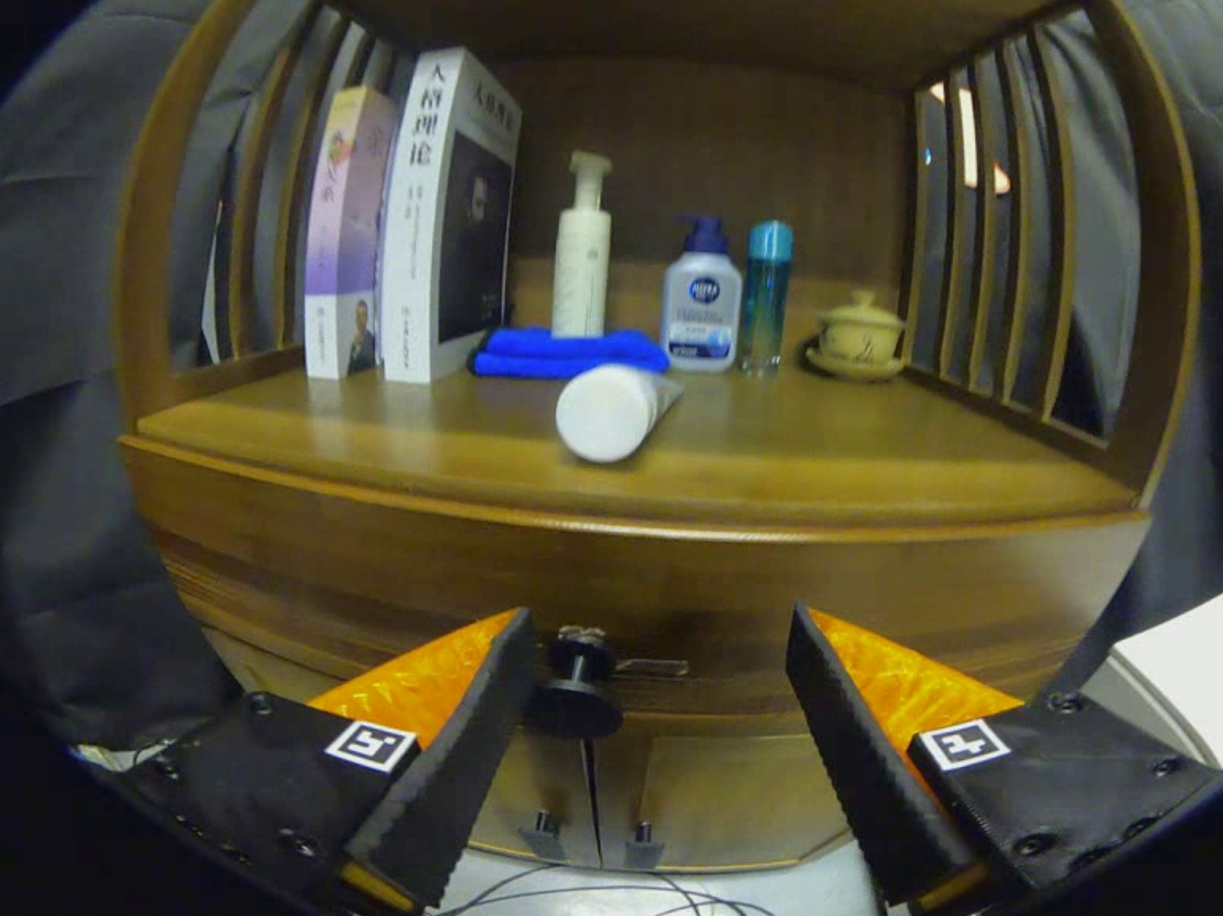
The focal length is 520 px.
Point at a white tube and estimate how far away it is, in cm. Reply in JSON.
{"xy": [610, 413], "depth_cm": 18.7}
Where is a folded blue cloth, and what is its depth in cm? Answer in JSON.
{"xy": [564, 351], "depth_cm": 33.2}
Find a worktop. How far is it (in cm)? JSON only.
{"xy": [787, 458], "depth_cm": 21.6}
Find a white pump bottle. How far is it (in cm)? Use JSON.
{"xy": [582, 250], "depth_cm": 36.5}
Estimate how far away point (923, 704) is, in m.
0.08
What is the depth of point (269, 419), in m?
0.20
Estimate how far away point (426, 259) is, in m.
0.27
